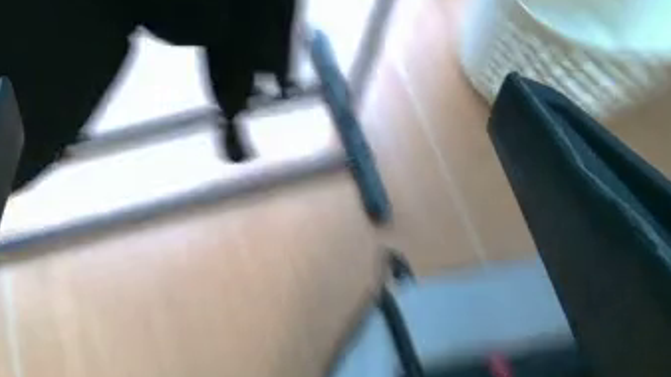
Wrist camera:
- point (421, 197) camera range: 1.27 m
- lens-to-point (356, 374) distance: 0.94 m
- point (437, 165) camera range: 1.29 m
